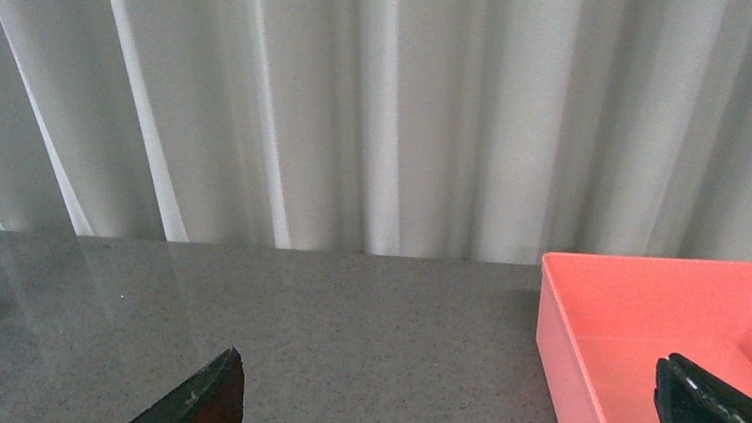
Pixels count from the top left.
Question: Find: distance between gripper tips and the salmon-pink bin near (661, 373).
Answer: About 4 cm.

